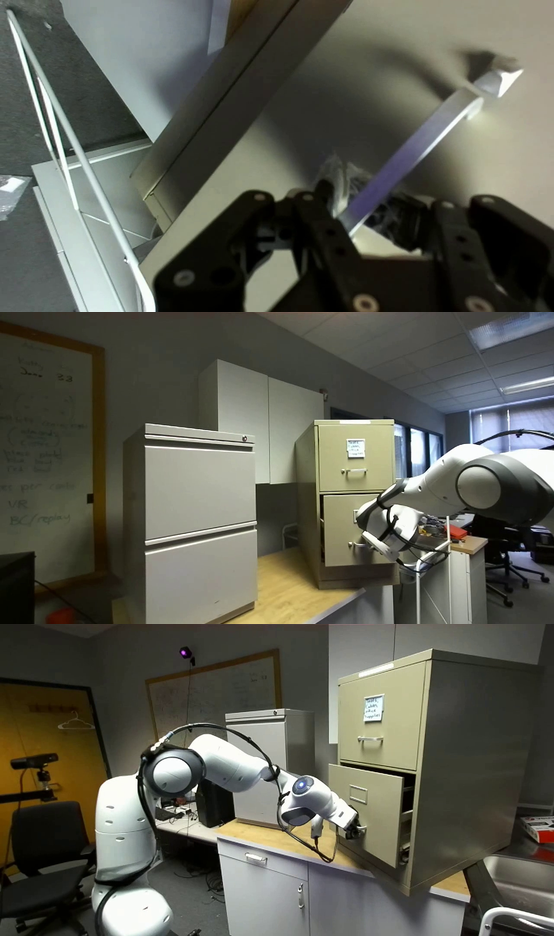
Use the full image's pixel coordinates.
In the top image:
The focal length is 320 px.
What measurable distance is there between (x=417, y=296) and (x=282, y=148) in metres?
0.15

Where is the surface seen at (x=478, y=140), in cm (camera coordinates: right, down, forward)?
(10.3, -0.8, 16.5)

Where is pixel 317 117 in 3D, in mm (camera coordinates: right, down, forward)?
(26, -26, 213)

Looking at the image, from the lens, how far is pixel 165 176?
33.3 cm

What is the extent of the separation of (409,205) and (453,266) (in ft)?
0.16

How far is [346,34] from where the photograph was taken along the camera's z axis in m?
0.21

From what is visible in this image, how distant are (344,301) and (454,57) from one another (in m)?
0.16

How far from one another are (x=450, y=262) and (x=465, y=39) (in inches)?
5.61

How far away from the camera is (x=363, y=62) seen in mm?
201

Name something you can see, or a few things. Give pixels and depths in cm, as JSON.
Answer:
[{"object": "white metal rail", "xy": [73, 135], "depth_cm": 56.8}, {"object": "silver handle", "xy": [410, 149], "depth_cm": 13.4}]

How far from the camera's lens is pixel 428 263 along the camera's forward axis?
0.281 ft

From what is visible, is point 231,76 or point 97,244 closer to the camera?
point 231,76

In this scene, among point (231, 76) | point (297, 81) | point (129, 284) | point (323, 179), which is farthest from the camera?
point (129, 284)

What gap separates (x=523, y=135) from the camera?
0.16 metres

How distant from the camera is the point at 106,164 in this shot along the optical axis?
1.30 meters

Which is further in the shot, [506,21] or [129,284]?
[129,284]

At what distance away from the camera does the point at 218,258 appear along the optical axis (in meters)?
0.09

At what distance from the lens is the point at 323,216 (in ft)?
0.36
